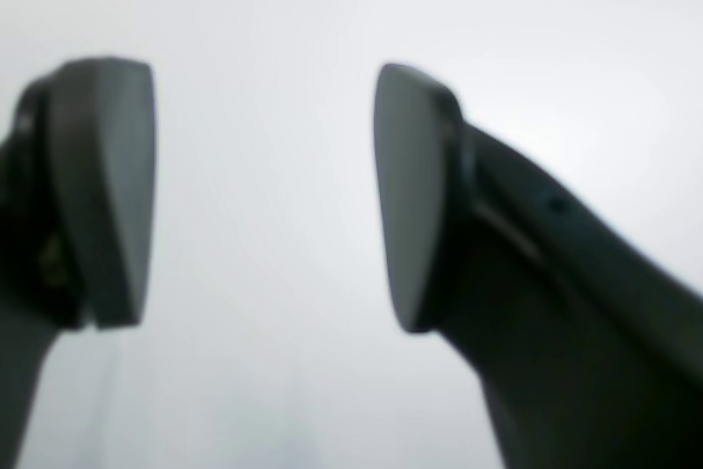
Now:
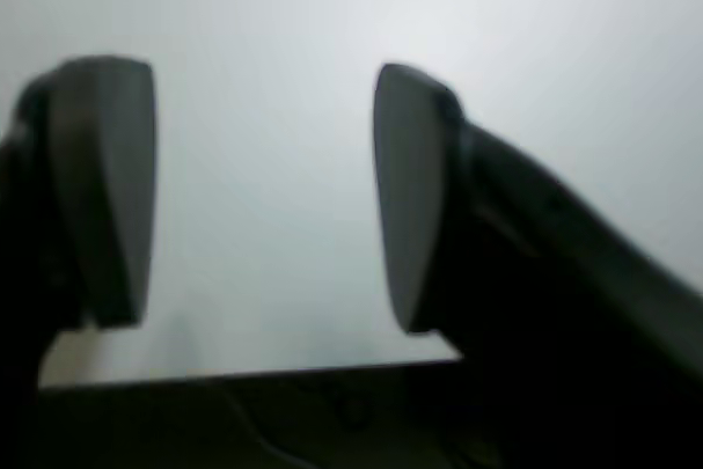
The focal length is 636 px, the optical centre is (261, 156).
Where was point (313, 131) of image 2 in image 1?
[443, 392]
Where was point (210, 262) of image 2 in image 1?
out of view
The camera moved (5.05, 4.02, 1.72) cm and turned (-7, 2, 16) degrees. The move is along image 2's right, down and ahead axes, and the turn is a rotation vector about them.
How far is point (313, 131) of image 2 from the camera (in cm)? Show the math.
Same point in image 1: (443, 392)
Lens distortion: small
Corrected for the turn = (443, 392) rotated by (7, -2, -16) degrees = (459, 253)
Parallax in x = 459 - 313 = 146 px
Pixels from centre = 459 - 261 = 198 px
Depth = (focal length × move right - pixels from centre × move ahead) / parallax = (636 × 5.05 - 198 × 1.72) / 146 = (3211.8 - 340.56) / 146 = 2871.24 / 146 = 19.7 cm
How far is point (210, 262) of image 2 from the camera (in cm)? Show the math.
Same point in image 1: out of view, so can't triangulate
Estimated depth ≈ 18.1 cm
